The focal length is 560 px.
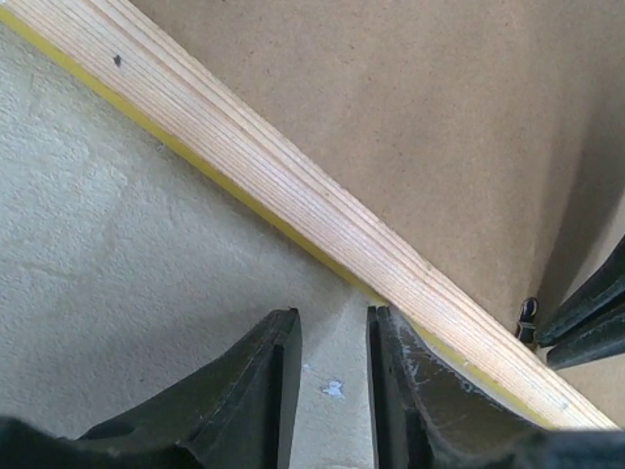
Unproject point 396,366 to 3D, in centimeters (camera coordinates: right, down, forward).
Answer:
(1.5, 2.3, 10.0)

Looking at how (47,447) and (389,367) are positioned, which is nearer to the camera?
(47,447)

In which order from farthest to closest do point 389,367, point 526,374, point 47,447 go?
point 526,374 > point 389,367 > point 47,447

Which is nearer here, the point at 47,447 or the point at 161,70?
the point at 47,447

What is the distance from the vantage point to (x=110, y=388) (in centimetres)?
13.7

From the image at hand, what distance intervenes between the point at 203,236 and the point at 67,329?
36 mm

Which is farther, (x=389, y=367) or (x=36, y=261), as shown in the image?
(x=36, y=261)

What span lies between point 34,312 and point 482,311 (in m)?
0.115

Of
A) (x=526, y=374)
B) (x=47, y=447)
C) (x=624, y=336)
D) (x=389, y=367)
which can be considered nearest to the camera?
(x=47, y=447)

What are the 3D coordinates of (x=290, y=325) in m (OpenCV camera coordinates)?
(-0.005, 0.021, 0.131)

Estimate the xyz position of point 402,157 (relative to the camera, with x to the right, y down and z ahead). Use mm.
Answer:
(25, -21, 150)

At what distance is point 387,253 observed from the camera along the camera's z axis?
0.141 m

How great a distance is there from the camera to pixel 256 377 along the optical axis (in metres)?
0.096

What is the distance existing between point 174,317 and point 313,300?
0.122ft

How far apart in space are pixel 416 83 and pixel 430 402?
93 mm

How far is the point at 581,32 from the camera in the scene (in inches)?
6.73

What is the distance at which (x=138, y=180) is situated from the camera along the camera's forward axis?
0.427 feet

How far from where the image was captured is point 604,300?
151 millimetres

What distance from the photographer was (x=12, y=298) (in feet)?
0.407

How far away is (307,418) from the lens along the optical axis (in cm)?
16.3

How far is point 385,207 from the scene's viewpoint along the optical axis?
15.0 cm

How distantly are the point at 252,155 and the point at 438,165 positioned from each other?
57 millimetres

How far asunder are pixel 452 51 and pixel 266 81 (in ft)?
0.181
